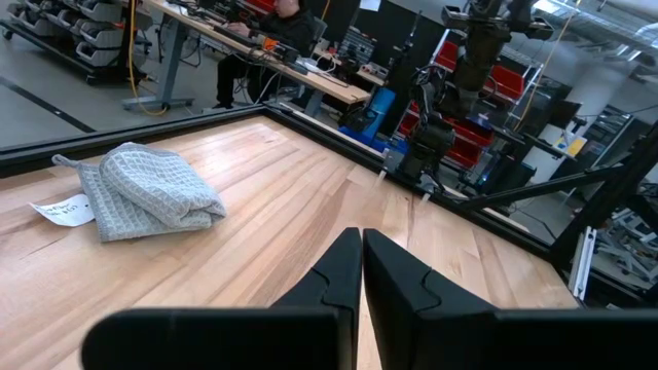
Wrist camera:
Prompt: Give me the range from the camera to pixel (x=140, y=151). Report lengths in millimeters. Answer in JSON.
Response: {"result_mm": 310}

Prompt: What's the 3D distance pixel (x=602, y=273) to pixel (x=256, y=125)? Report lengths in millimeters. Answer in JSON.
Response: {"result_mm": 812}

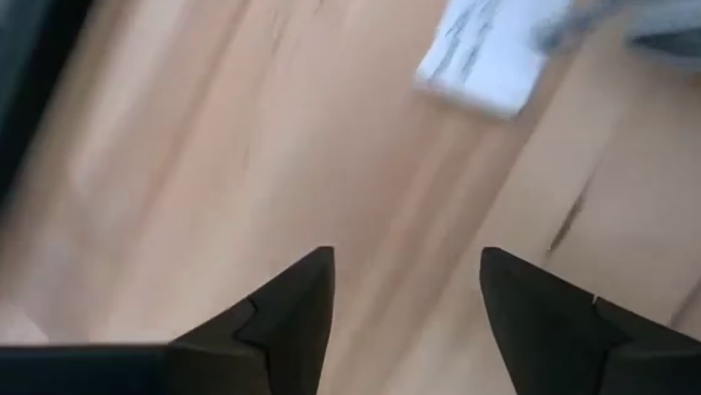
Prompt: Give me the range from the camera to pixel (x=157, y=271). Report lengths in millimeters. Answer in JSON.
Response: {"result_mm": 167}

Prompt: What's the 3D distance pixel (x=586, y=85) to pixel (x=235, y=19)? Report lengths in millimeters. Answer in JSON.
Response: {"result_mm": 127}

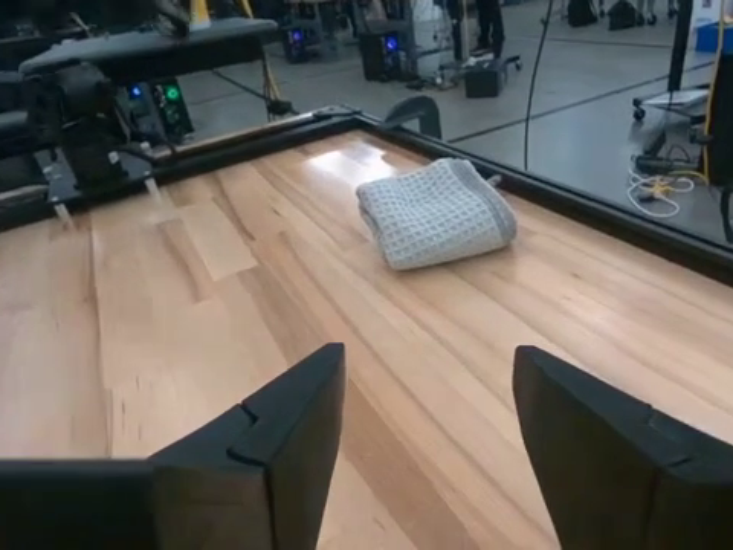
Prompt: Give me the range from the camera to pixel (x=333, y=495). Report lengths in millimeters. Answer in JSON.
Response: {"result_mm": 229}

Prompt: What's the 3D distance pixel (x=333, y=495) to pixel (x=200, y=280)? Report lengths in millimeters. Answer in JSON.
Response: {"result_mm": 254}

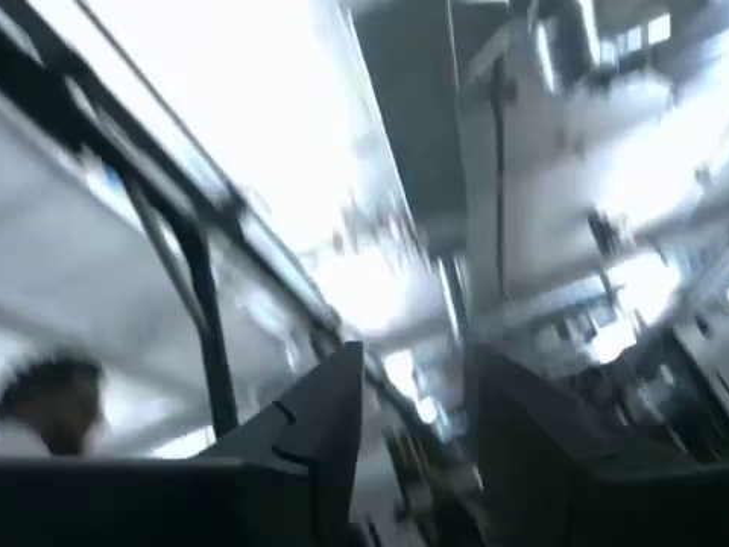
Prompt: Give me the range from the camera to pixel (x=577, y=324). Report lengths in millimeters. Answer in JSON.
Response: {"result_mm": 2877}

Prompt: What's the 3D distance pixel (x=365, y=132) to pixel (x=623, y=114)? Report lengths in millimeters. Answer in JSON.
Response: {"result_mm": 1127}

